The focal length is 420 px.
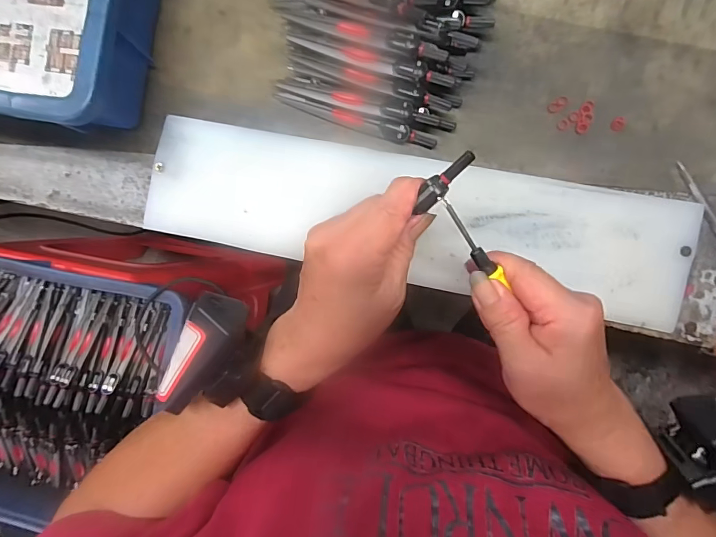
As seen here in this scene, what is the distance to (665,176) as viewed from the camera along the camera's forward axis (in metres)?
0.308

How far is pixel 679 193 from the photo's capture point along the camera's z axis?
12.09 inches

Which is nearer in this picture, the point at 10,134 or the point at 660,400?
the point at 10,134

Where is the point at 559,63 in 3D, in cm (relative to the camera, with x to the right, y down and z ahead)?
(15.0, -15.3, 31.4)

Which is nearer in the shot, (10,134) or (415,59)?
(415,59)

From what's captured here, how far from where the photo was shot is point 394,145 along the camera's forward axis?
0.317m

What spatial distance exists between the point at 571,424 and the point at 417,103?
0.741 ft

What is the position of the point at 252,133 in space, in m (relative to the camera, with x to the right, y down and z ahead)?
(-0.084, -0.107, 0.327)

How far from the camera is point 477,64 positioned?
12.53 inches

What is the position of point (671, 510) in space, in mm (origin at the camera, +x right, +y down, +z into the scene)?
(178, 137, 241)

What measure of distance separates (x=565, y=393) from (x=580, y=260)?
126 millimetres

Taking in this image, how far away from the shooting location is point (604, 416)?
23.3cm

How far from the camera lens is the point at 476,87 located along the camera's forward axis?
31.8cm

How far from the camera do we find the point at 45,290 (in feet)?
1.563

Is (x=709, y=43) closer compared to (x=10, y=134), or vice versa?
(x=709, y=43)

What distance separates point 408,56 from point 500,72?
0.274ft

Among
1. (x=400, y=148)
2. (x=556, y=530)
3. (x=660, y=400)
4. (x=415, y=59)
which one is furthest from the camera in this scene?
(x=660, y=400)

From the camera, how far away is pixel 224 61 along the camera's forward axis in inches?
13.12

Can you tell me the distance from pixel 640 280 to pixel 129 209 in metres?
0.398

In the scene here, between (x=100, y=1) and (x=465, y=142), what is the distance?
26.3 centimetres

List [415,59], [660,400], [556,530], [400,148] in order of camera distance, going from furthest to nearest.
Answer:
[660,400], [400,148], [415,59], [556,530]

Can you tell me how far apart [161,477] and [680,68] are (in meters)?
0.447

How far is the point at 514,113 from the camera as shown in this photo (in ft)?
1.039
